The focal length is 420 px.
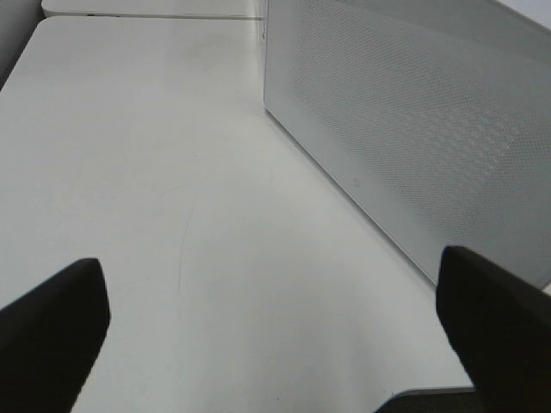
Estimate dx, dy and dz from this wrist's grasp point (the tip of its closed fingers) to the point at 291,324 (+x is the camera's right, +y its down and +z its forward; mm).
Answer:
(15, 88, 252)

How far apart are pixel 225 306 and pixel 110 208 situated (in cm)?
16.3

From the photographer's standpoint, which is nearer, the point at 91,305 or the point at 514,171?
the point at 91,305

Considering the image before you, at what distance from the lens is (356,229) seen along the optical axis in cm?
44.1

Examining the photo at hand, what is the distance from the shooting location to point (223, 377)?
34.2 cm

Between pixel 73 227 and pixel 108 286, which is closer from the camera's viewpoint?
pixel 108 286

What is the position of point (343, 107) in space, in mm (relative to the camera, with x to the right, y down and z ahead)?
(66, -75, 399)

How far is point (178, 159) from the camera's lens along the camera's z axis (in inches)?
19.25

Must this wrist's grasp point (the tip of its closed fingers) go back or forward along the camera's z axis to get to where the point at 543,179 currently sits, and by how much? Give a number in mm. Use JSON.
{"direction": "forward", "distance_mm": 139}

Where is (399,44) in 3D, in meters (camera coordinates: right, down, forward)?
(0.092, -0.105, 0.313)

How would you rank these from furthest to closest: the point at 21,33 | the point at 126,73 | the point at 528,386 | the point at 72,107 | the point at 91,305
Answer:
the point at 21,33 → the point at 126,73 → the point at 72,107 → the point at 91,305 → the point at 528,386

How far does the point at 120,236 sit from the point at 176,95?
8.80 inches

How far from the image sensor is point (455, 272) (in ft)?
0.36

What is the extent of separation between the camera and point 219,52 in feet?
2.07

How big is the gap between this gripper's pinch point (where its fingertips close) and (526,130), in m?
0.21

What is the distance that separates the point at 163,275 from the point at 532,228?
300 mm

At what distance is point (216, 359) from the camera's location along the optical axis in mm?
350

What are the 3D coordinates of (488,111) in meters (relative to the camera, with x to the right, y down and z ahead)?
(0.137, -0.049, 0.273)

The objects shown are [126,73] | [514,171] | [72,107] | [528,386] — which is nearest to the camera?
[528,386]

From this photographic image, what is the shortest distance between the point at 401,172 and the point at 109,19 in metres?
0.54

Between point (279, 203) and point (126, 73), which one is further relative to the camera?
point (126, 73)

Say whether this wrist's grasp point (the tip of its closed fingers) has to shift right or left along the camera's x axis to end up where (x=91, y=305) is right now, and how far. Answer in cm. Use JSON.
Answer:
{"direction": "left", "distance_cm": 4.7}

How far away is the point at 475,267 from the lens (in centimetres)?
10.4

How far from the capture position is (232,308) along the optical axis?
0.38 meters

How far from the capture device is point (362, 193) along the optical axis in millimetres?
433

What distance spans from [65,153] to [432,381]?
1.432 feet

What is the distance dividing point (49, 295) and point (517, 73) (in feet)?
0.85
